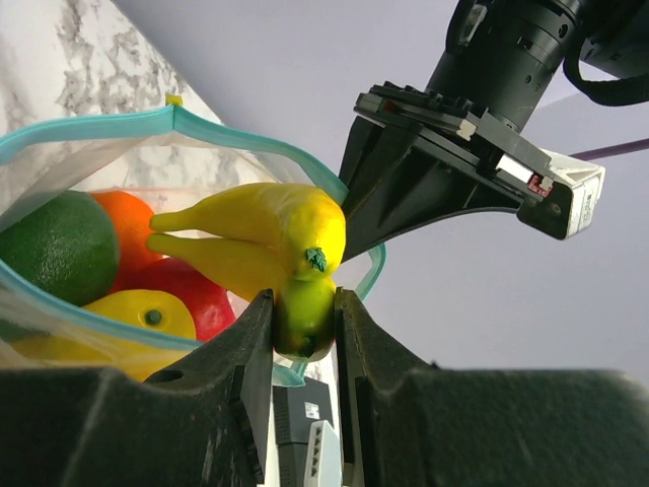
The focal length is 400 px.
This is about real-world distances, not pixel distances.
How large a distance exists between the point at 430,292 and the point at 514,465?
819 mm

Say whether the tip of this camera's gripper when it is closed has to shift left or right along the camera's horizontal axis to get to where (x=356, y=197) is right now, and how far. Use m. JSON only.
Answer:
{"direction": "right", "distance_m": 0.020}

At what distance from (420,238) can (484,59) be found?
703 mm

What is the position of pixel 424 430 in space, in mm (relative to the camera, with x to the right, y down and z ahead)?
(8, 16, 34)

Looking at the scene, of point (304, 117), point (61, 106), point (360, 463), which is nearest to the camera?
point (360, 463)

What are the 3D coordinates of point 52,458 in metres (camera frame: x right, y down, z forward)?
(-0.021, 0.016, 0.030)

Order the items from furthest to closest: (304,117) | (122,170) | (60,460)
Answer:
(304,117)
(122,170)
(60,460)

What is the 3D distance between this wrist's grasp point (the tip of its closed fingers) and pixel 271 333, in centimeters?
3.2

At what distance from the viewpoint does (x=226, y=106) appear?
0.750 m

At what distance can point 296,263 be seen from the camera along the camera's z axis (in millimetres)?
127

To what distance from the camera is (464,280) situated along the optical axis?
799 millimetres

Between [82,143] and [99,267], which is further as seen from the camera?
[99,267]

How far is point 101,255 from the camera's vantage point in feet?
0.668

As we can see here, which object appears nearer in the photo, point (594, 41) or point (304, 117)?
point (594, 41)

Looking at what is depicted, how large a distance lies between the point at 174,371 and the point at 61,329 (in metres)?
0.123

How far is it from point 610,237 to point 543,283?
0.137 meters

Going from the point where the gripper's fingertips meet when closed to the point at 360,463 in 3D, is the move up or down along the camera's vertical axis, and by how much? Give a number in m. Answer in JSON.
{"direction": "down", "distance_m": 0.017}

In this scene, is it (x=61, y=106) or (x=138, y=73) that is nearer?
(x=61, y=106)

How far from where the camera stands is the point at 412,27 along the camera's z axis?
0.676 m

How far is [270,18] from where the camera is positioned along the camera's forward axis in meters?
0.623

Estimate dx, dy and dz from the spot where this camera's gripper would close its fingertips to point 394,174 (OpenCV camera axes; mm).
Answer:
(40, -56, 51)

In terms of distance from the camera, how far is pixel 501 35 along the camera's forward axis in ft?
0.608

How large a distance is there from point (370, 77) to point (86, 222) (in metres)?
0.664

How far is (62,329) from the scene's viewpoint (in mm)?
165

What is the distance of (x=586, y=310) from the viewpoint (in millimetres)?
682

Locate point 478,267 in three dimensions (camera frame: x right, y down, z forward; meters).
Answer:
(0.303, 0.042, 0.798)

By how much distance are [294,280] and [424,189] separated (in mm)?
109
